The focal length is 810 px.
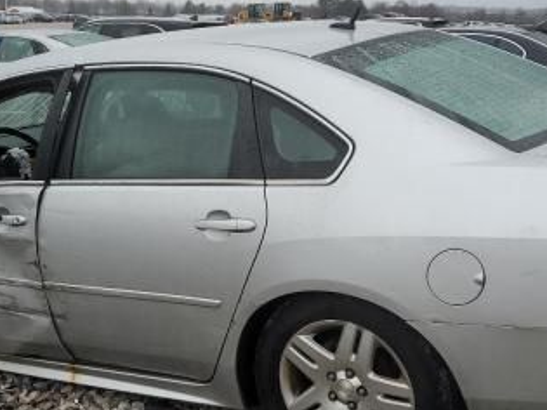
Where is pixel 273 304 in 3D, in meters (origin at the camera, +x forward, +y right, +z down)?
(2.70, 0.00, 0.33)

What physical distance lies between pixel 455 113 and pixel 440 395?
886mm

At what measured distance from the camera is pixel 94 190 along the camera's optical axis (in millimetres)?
2982

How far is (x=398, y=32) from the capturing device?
3392mm

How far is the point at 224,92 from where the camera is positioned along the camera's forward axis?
2.85m

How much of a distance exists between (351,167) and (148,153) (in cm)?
81

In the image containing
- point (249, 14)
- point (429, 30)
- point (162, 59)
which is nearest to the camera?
point (162, 59)

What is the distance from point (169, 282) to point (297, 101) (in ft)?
2.48

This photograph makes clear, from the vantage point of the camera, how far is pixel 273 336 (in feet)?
8.88

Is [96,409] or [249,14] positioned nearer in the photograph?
[96,409]

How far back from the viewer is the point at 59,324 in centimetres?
316

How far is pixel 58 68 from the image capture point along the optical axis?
10.4ft

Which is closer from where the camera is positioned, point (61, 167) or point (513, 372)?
point (513, 372)

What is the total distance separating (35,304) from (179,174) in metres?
0.86

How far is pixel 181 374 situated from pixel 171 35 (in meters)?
1.38

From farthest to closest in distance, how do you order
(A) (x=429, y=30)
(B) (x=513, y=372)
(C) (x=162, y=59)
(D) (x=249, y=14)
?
(D) (x=249, y=14) > (A) (x=429, y=30) > (C) (x=162, y=59) > (B) (x=513, y=372)

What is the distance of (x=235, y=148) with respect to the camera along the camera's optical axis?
109 inches

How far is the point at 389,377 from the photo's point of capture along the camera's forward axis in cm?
260

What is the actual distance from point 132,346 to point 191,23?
62.8ft

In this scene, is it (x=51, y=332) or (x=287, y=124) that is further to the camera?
(x=51, y=332)

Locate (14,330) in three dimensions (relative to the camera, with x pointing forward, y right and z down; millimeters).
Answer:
(3305, -1062, 517)

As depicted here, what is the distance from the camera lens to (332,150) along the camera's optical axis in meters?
2.58

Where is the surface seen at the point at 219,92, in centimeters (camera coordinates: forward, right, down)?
(286, -19, -38)
